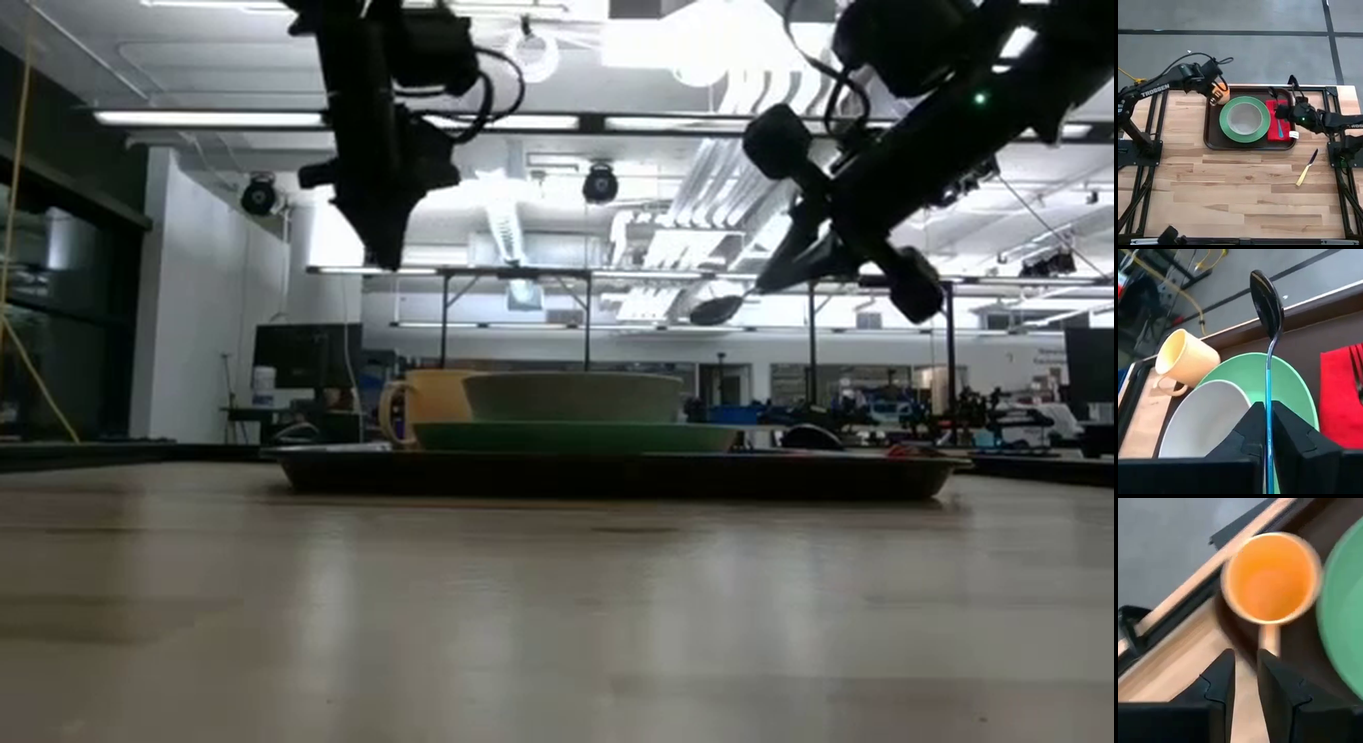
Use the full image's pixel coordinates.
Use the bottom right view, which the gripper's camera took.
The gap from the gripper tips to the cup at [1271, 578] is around 0.174 metres.
